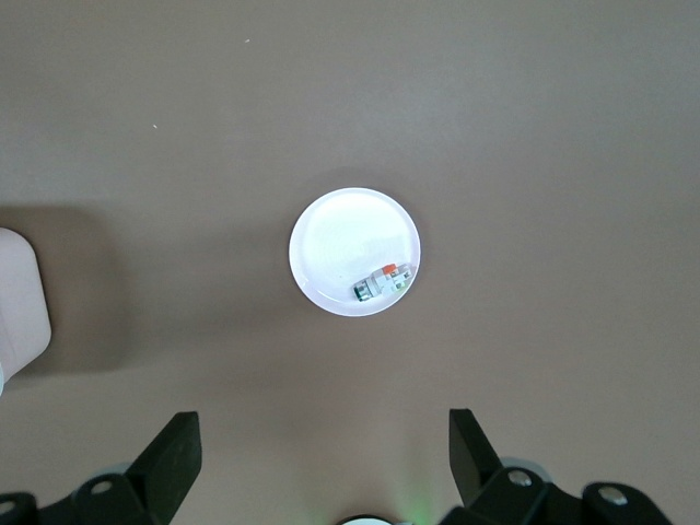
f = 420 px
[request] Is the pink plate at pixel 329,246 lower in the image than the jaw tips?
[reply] No.
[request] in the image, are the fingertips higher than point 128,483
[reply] Yes.
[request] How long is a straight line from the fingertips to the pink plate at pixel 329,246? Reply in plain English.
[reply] Distance from the fingertips to the pink plate at pixel 329,246: 44.8 centimetres.
